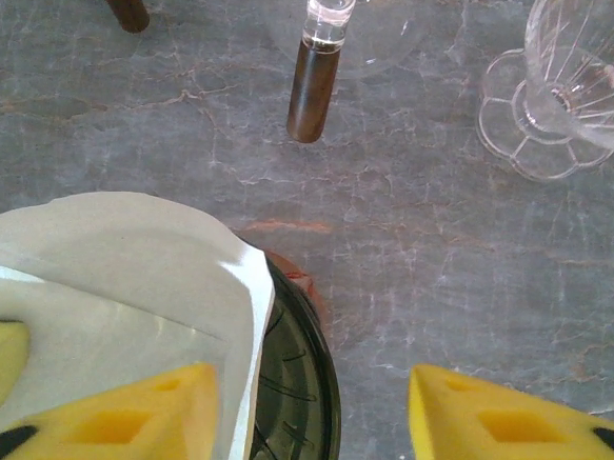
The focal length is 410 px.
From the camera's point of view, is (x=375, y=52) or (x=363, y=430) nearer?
(x=363, y=430)

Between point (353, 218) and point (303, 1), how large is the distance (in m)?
0.159

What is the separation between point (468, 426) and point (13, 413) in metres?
0.124

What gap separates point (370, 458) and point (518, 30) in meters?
0.307

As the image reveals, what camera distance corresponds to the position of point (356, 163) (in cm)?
27.7

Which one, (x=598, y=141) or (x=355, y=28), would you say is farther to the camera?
(x=355, y=28)

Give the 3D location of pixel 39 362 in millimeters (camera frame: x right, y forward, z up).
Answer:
(-78, 119, -39)

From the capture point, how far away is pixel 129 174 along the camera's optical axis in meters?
0.278

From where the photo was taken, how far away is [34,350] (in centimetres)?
11.8

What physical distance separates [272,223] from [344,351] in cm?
9.5

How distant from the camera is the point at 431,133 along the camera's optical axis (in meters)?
0.279

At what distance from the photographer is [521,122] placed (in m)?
0.276

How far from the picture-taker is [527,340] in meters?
0.263

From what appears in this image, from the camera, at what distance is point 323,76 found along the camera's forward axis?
206mm

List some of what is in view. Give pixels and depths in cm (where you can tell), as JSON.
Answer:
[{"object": "filter", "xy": [109, 265]}, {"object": "brown handle", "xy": [313, 85], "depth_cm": 21.2}, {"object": "clear glass dripper", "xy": [560, 97]}]

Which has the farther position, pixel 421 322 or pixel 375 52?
pixel 375 52

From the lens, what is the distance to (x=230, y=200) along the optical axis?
10.85 inches

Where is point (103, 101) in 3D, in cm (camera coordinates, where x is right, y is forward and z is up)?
(-14.1, 28.4, 8.9)
